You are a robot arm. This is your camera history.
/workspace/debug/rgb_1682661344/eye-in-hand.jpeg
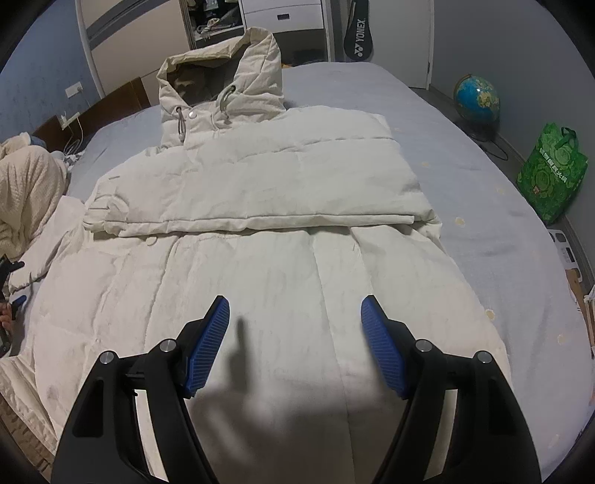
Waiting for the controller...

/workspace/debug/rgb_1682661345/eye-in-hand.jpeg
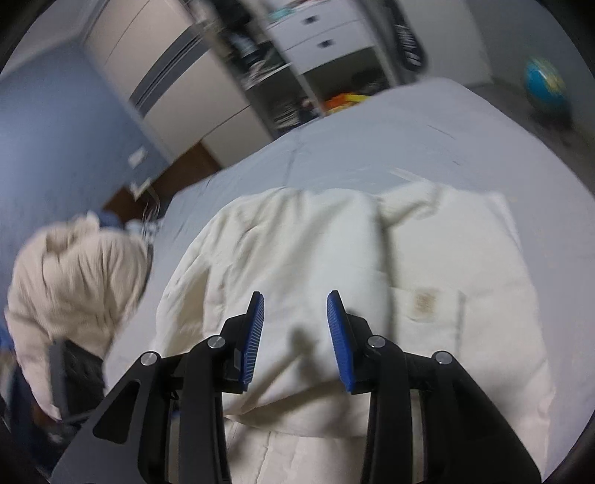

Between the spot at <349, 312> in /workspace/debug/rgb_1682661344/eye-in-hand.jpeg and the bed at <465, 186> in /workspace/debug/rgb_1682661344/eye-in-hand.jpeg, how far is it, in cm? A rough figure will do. Around 26 centimeters, point to point.
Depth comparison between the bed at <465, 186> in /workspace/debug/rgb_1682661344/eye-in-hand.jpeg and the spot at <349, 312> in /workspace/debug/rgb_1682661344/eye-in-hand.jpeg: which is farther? I think the bed at <465, 186> in /workspace/debug/rgb_1682661344/eye-in-hand.jpeg.
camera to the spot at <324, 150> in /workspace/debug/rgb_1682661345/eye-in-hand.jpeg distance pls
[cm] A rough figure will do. That's 61 centimeters.
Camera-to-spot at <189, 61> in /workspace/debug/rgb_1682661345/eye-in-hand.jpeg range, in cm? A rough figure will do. It's roughly 106 centimeters from the lens.
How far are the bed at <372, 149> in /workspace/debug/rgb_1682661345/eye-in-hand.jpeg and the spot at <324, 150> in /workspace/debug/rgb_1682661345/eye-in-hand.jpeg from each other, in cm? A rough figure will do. I get 17 centimeters.
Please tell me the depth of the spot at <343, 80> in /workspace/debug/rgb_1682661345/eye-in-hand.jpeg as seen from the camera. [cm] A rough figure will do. The camera is 147 centimeters from the spot at <343, 80> in /workspace/debug/rgb_1682661345/eye-in-hand.jpeg.
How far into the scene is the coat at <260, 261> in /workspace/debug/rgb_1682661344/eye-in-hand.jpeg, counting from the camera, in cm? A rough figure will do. The depth is 18 centimeters.
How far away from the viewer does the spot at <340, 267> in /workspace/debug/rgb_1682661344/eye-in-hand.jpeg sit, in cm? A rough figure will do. Its depth is about 16 centimeters.
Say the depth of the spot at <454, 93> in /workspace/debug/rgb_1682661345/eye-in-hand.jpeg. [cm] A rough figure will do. Its depth is about 46 centimeters.
